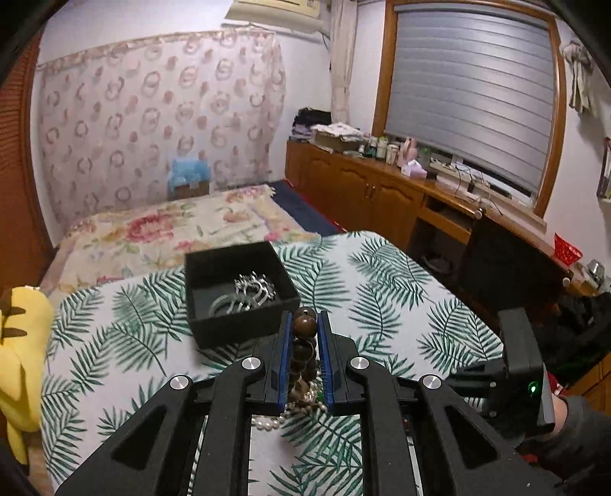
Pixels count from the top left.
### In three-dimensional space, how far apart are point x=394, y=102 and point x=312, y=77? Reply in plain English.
The distance from point x=394, y=102 to point x=312, y=77 is 0.88 m.

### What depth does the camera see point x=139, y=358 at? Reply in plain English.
Point x=139, y=358 is at a depth of 0.21 m.

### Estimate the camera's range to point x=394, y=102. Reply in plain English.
The distance from the camera to point x=394, y=102 is 1.56 m.

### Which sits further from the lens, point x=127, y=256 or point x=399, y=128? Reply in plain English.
Of the two, point x=399, y=128 and point x=127, y=256, the farther is point x=399, y=128.

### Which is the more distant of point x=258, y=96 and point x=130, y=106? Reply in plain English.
Depth comparison of point x=258, y=96 and point x=130, y=106: the farther is point x=258, y=96.

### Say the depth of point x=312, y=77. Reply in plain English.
Point x=312, y=77 sits 1.82 m from the camera.

